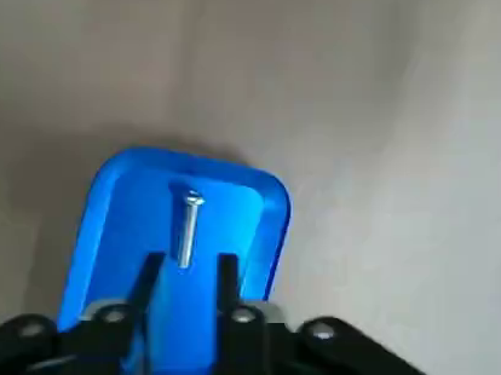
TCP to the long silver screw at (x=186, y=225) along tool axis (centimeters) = 3.0
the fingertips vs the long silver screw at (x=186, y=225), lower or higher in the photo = lower
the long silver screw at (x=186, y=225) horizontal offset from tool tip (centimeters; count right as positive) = -0.5
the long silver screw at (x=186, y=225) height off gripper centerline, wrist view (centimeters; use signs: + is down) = -0.8
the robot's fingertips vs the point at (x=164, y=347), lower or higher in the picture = higher
